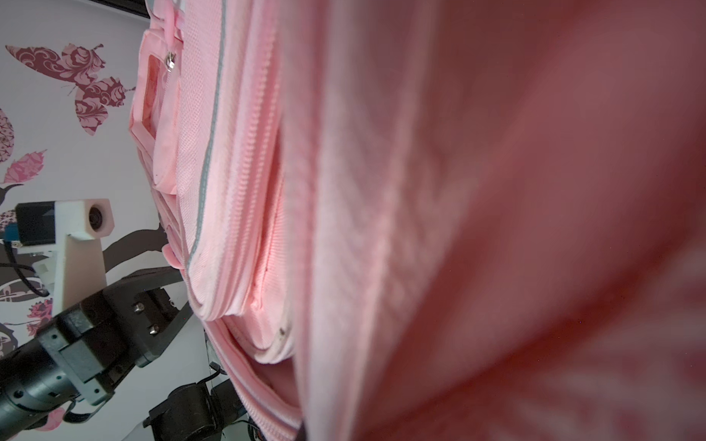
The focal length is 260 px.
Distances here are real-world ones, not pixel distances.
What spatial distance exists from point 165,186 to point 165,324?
0.365ft

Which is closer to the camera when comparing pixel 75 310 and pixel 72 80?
pixel 75 310

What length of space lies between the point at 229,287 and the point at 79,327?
157 millimetres

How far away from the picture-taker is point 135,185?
1.975 feet

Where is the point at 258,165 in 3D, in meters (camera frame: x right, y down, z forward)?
(-0.032, -0.017, 0.086)

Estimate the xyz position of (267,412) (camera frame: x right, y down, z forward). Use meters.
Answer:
(-0.034, 0.070, 0.101)

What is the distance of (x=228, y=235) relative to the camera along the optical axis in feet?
0.323

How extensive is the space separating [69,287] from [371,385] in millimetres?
260

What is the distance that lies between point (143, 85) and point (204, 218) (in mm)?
207

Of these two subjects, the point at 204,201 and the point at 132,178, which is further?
the point at 132,178

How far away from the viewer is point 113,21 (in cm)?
56.9

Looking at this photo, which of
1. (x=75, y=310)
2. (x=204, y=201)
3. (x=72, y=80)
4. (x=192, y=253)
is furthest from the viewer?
(x=72, y=80)

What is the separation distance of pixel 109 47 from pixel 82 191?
0.314 metres

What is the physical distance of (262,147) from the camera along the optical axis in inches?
3.30

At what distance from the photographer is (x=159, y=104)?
0.231 meters

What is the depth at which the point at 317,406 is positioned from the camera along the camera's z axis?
0.207 ft

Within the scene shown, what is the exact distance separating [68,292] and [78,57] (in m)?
0.628

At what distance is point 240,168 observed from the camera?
85 millimetres

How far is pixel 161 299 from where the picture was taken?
224 millimetres

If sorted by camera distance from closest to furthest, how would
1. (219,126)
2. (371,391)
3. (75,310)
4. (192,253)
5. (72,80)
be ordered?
(371,391)
(219,126)
(192,253)
(75,310)
(72,80)

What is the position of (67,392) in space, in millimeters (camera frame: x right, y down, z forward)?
(-219, 123, 191)

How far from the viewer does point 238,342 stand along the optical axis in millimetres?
129

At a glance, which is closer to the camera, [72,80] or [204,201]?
[204,201]
